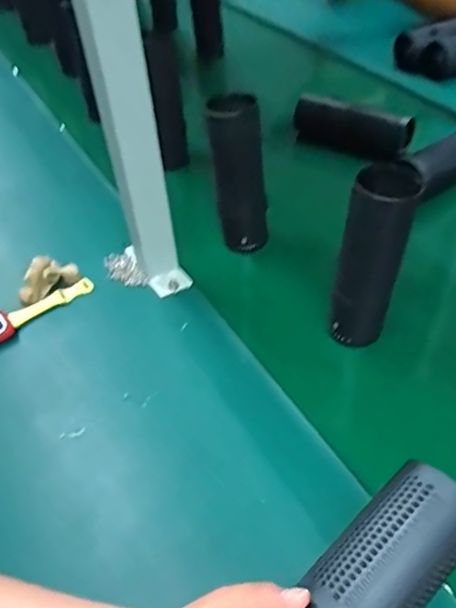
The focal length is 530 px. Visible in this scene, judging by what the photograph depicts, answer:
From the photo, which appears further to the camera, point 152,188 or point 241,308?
point 241,308

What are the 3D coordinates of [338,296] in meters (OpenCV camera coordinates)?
(0.104, -0.006, 0.502)

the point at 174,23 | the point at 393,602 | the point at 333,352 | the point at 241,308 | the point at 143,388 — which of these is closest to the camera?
the point at 393,602

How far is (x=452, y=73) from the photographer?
90.4cm

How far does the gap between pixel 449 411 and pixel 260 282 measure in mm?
373

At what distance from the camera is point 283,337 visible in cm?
72.0

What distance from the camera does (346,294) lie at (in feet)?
1.632

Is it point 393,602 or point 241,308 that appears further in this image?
point 241,308

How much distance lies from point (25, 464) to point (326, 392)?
0.426 metres

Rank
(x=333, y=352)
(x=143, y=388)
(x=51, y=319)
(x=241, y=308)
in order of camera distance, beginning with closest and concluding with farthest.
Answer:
1. (x=143, y=388)
2. (x=51, y=319)
3. (x=241, y=308)
4. (x=333, y=352)

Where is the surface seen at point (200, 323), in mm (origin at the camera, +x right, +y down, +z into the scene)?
(-28, 22, 544)

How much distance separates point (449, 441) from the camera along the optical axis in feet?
2.552

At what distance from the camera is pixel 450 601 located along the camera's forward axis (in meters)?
0.335

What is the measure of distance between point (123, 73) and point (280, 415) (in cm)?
33.5

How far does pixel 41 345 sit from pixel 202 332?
0.162 metres

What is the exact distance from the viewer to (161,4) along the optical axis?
1187 mm

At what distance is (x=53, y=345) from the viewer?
52.7cm

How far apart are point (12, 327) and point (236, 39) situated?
3.484ft

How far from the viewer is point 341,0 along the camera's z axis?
120.6 cm

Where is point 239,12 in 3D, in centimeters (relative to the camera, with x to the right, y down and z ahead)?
(2.8, -67.7, 131.3)

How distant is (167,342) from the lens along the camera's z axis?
525 mm

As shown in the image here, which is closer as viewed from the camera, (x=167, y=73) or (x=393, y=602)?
(x=393, y=602)

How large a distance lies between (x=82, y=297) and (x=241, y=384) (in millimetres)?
199
